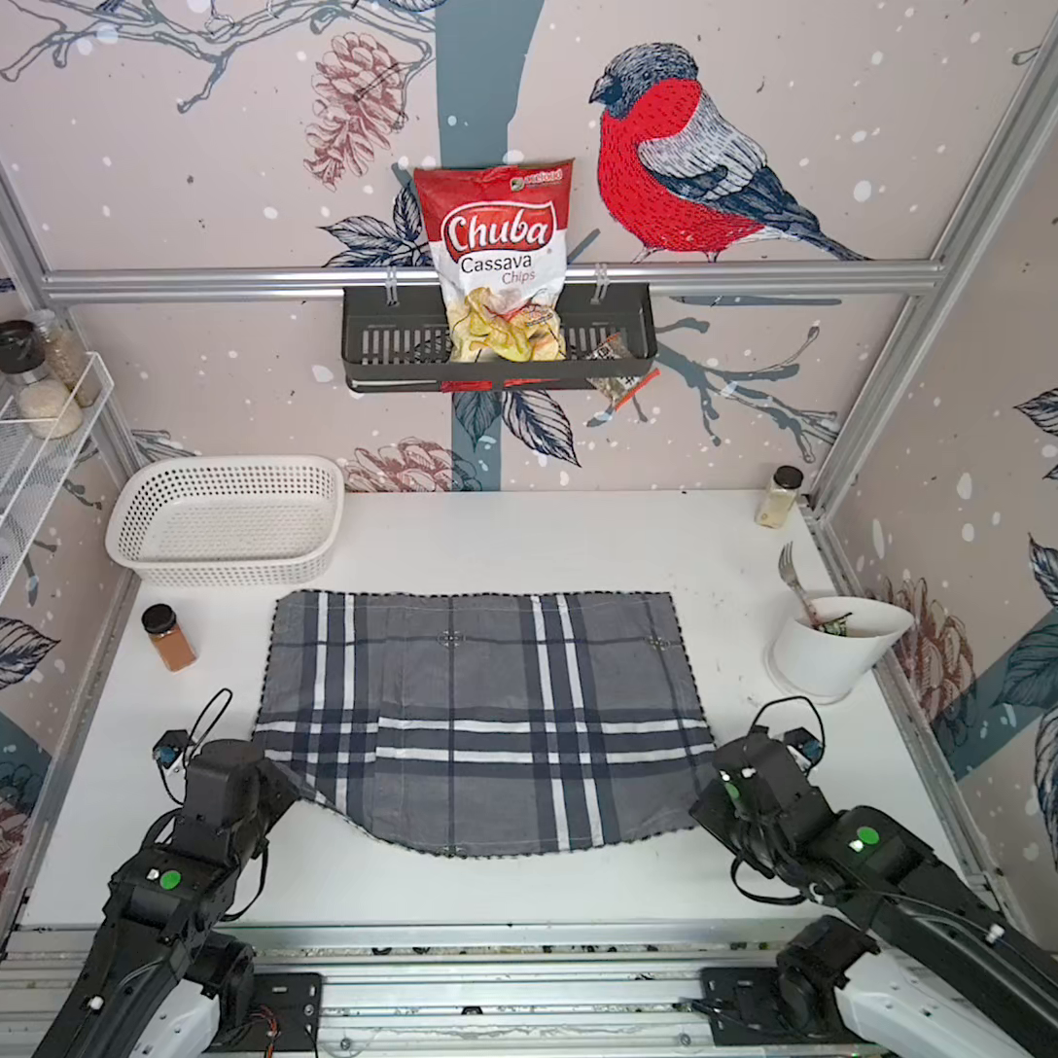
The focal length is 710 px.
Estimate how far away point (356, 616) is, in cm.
108.2
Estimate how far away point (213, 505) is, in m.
1.231
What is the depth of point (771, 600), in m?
1.075
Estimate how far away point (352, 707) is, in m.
0.988
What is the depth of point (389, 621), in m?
1.075
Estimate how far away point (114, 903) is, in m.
0.550
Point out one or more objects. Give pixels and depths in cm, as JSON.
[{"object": "white plastic basket", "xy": [180, 520], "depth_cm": 122.1}]
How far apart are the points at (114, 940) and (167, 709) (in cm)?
49.2
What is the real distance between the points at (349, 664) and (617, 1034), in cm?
55.4
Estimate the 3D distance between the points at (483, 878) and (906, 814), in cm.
53.8
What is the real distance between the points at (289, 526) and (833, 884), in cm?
92.1
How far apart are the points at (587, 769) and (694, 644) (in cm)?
26.2
